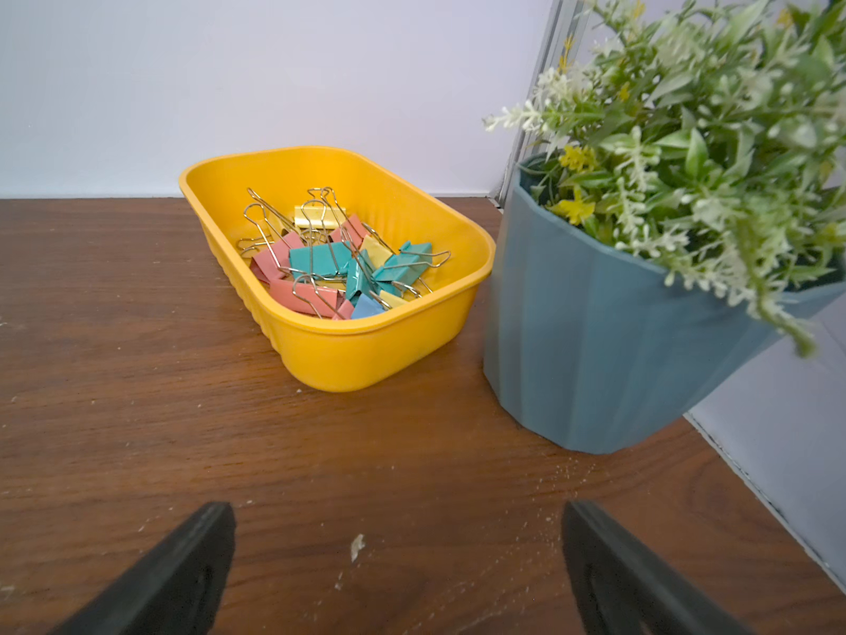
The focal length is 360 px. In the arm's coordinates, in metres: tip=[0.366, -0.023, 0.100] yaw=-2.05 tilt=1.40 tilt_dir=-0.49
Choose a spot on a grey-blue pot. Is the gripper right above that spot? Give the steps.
Grey-blue pot: at (608, 349)
Where the gripper would land: (368, 626)
Offset right in the image ≈ 0.097 m
Offset up in the image ≈ 0.072 m
Image right, in the arm's axes = (cos(yaw), sin(yaw)) = (cos(-2.05), sin(-2.05)) = (-0.461, -0.887)
Image up, in the arm's axes = (-sin(yaw), cos(yaw)) = (0.887, -0.461)
Move = offset right × image right + offset up × image up = 0.097 × (-0.461, -0.887) + 0.072 × (0.887, -0.461) = (0.019, -0.119) m
New position = tip + move = (0.366, -0.023) + (0.019, -0.119) = (0.385, -0.142) m
Distance to move = √(0.019² + (-0.119)²) = 0.121 m
Lined up (within 0.02 m)? 0.121 ≥ 0.02, so no
